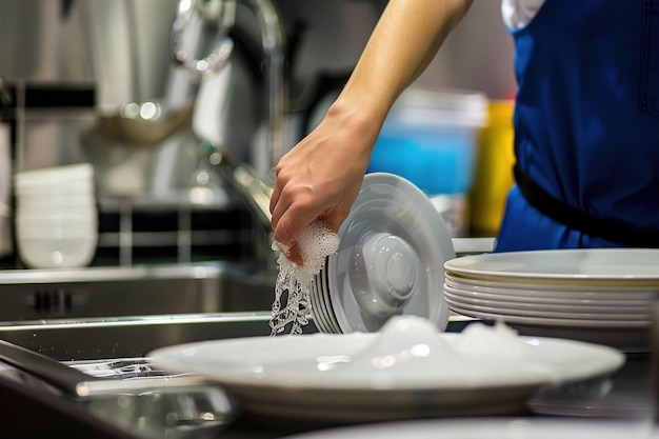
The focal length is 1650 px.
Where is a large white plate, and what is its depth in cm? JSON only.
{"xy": [372, 387], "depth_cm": 115.5}
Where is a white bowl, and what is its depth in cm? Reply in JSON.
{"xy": [57, 251], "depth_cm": 254.8}
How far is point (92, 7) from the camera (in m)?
2.761
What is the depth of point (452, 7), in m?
1.732
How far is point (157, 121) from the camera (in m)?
2.787
